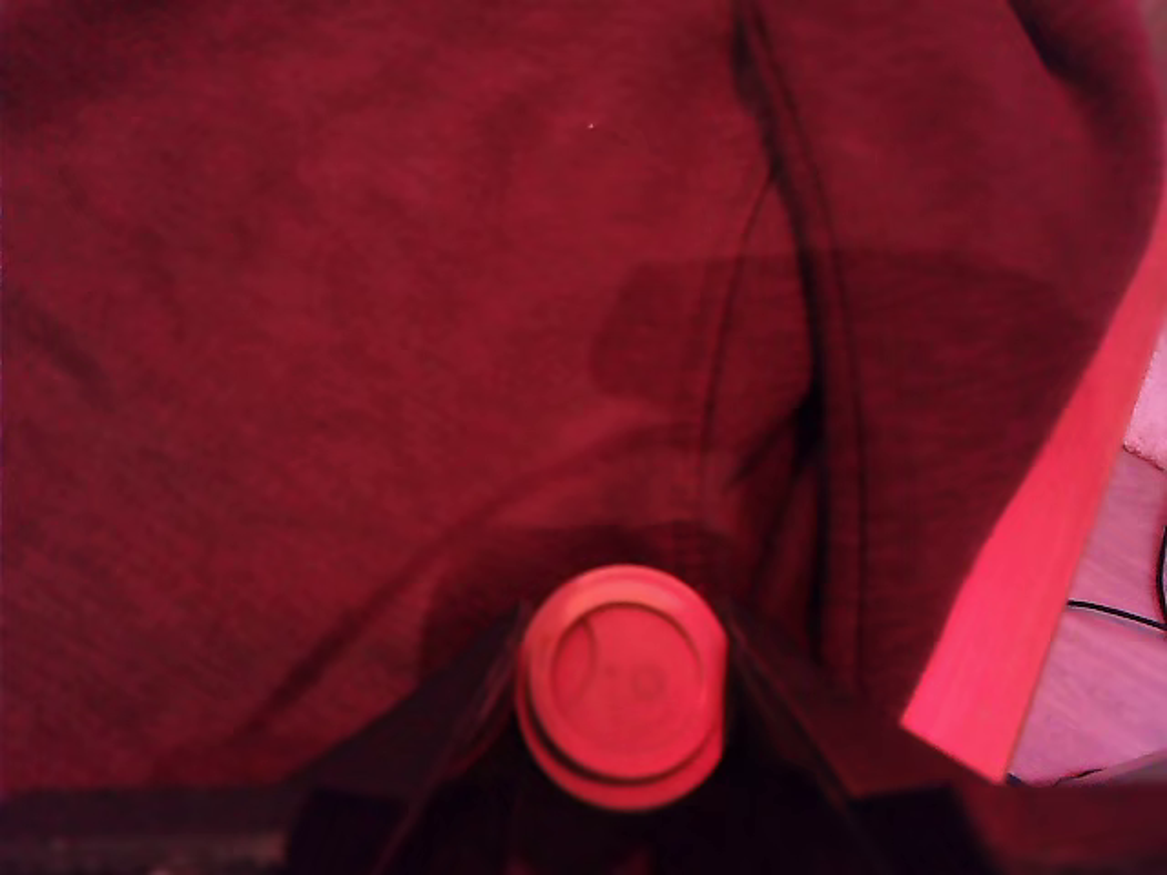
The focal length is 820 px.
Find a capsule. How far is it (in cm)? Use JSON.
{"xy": [624, 686], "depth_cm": 10.9}
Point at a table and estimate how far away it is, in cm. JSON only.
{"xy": [367, 330], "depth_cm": 16.4}
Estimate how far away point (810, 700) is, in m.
0.09
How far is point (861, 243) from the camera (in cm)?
17.0
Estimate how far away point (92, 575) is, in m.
0.14
